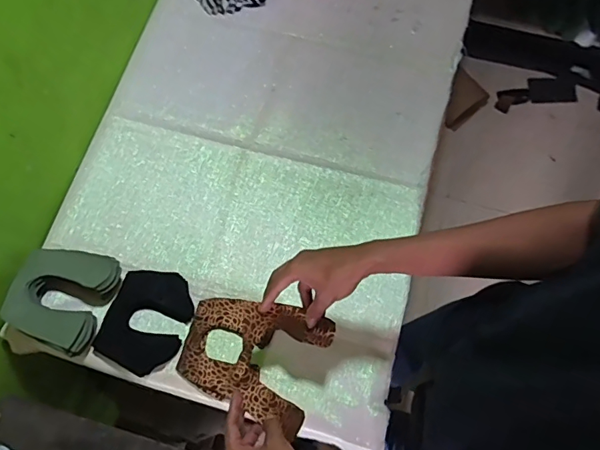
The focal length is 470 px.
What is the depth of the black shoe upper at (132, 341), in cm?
74.3
